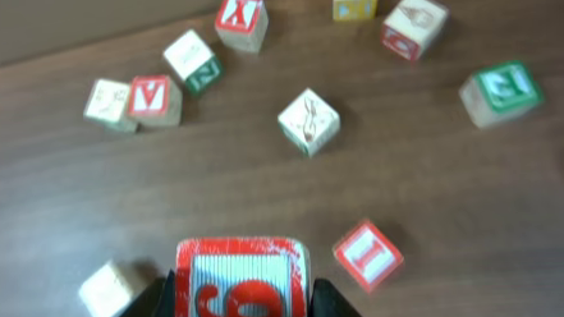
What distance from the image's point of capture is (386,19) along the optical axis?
29.0 centimetres

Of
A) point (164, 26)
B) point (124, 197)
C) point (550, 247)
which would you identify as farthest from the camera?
point (164, 26)

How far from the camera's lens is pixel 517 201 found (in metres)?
0.285

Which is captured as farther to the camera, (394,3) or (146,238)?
(394,3)

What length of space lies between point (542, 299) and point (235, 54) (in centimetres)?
26.6

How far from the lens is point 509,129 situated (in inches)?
11.65

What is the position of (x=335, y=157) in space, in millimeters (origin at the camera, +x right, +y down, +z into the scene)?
(38, -1, 304)

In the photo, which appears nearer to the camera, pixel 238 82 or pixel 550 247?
pixel 550 247

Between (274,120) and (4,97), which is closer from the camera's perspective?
(274,120)

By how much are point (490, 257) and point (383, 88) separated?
0.132 m

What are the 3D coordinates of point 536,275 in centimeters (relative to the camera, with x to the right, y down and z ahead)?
(15.7, 7.2, 27.4)

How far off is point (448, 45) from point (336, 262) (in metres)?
0.178

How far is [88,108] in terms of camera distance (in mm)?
297

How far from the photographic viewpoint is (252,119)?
1.033 feet

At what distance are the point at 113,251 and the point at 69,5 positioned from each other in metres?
0.192

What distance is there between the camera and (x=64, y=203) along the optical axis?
0.317 metres

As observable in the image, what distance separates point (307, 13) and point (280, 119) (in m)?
0.105

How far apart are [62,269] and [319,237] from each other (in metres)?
0.196

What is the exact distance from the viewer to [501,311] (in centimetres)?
27.1

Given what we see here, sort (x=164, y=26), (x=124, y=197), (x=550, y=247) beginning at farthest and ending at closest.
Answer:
(x=164, y=26) → (x=124, y=197) → (x=550, y=247)

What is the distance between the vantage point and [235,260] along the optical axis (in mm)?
95

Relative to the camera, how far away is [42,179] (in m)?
0.325

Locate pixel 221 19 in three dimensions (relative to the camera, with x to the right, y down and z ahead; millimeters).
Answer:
(-45, -103, 302)
